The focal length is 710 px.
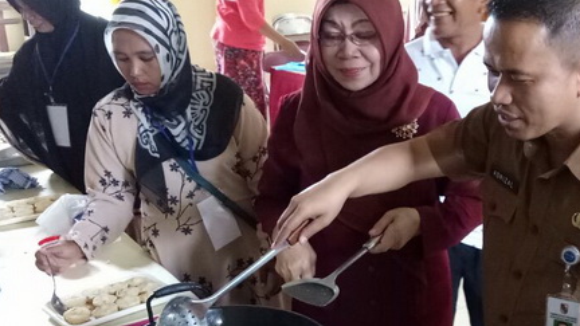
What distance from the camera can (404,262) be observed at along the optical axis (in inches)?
58.4

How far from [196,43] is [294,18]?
0.85 m

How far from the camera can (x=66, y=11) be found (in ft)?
7.75

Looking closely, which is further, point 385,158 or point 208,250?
point 208,250

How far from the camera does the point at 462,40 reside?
2.13 meters

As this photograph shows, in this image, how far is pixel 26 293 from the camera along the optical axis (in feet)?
5.71

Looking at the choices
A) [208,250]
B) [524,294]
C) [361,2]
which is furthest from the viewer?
[208,250]

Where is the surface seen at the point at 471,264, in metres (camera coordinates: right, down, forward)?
(0.53, 0.30, 2.01)

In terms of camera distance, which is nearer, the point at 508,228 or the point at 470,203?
the point at 508,228

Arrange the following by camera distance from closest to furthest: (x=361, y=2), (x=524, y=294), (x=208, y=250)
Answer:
(x=524, y=294) → (x=361, y=2) → (x=208, y=250)

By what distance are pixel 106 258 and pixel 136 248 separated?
83 millimetres

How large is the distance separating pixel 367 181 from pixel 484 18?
1112 mm

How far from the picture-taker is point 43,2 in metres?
2.33

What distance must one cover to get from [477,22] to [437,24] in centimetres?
13

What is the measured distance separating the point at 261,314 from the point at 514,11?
64 centimetres

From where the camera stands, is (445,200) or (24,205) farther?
(24,205)

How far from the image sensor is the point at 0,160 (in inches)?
111

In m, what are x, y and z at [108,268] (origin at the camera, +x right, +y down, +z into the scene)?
(-0.45, 0.27, 1.85)

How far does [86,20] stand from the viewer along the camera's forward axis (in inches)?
94.1

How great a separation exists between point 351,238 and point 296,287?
29 centimetres

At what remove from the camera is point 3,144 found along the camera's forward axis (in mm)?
2971

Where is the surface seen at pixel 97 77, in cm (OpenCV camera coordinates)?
(-59, -26, 231)

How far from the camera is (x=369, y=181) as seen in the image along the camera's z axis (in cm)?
125
